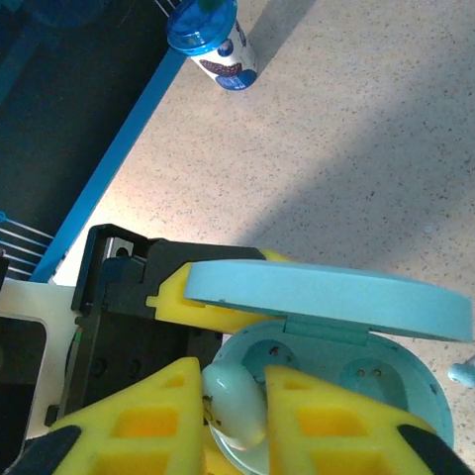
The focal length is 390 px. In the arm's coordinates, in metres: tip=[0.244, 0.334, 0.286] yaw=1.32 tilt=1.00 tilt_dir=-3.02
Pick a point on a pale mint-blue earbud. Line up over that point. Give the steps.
Pale mint-blue earbud: pixel (245, 406)
Spot straight below the gripper: (237, 385)
Offset right in the picture ≈ 0.008 m
Offset up in the picture ≈ -0.005 m
Picture right, in the arm's axes = (cos(yaw), sin(yaw)) = (cos(1.32), sin(1.32)) = (0.248, 0.969)
Picture up, in the arm's axes = (-sin(yaw), cos(yaw)) = (-0.969, 0.248)
Move = offset right · picture right + offset up · picture up = 0.008 · (0.248, 0.969) + (-0.005) · (-0.969, 0.248) = (0.007, 0.007) m
New position = tip + move = (0.244, 0.334) + (0.007, 0.007) = (0.251, 0.341) m
Distance to move = √(0.007² + 0.007²) = 0.010 m
Lined up before the move (within 0.02 m)? 0.010 < 0.02, so yes
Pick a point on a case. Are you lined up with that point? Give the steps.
Case: pixel (359, 381)
Spot straight below the gripper: (237, 385)
Offset right in the picture ≈ 0.026 m
Offset up in the picture ≈ 0.000 m
Picture right, in the arm's axes = (cos(yaw), sin(yaw)) = (cos(1.32), sin(1.32)) = (0.248, 0.969)
Picture up, in the arm's axes = (-sin(yaw), cos(yaw)) = (-0.969, 0.248)
Move = offset right · picture right + offset up · picture up = 0.026 · (0.248, 0.969) + 0.000 · (-0.969, 0.248) = (0.006, 0.025) m
New position = tip + move = (0.244, 0.334) + (0.006, 0.025) = (0.250, 0.359) m
Distance to move = √(0.006² + 0.025²) = 0.026 m
Lined up (within 0.02 m)? 0.026 ≥ 0.02, so no
